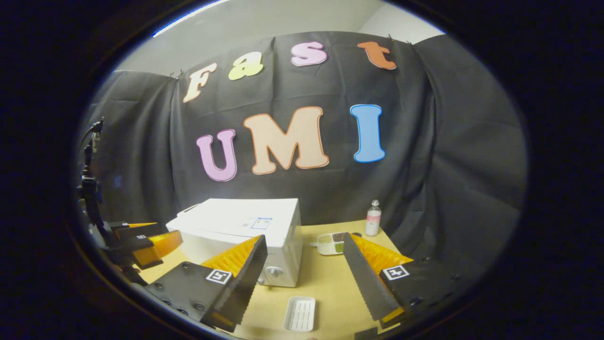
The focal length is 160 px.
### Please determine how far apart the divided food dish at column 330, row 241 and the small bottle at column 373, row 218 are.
approximately 0.216 m

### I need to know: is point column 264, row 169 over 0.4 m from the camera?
yes

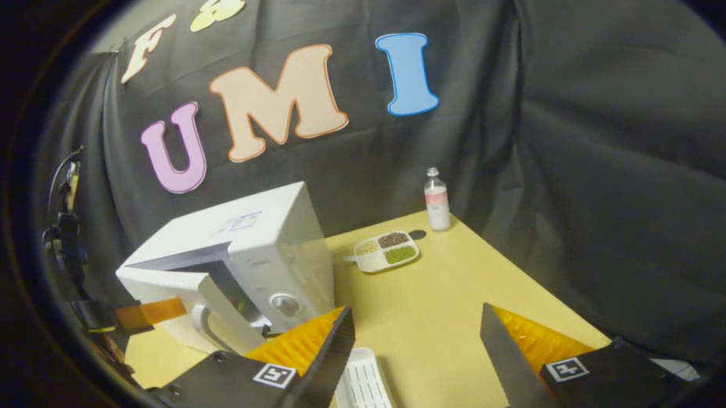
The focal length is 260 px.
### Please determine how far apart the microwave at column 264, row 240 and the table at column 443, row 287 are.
approximately 0.349 m

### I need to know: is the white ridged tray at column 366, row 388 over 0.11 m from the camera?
yes

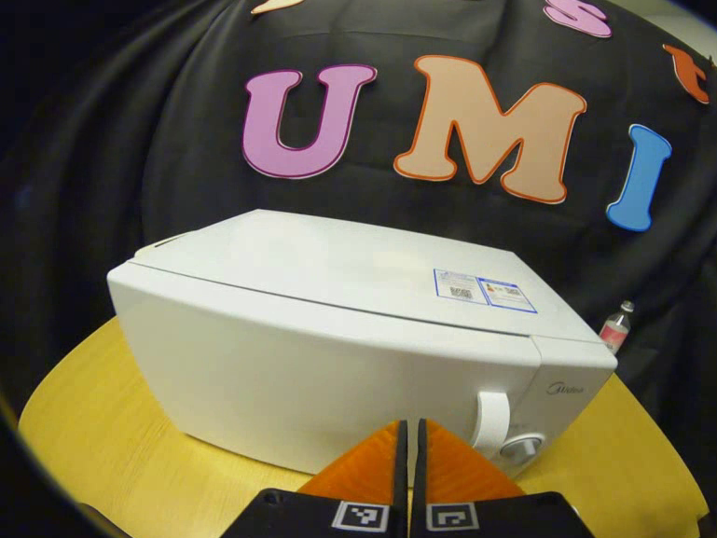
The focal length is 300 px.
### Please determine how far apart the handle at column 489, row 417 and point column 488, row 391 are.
approximately 0.018 m

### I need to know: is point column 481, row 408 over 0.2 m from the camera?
no

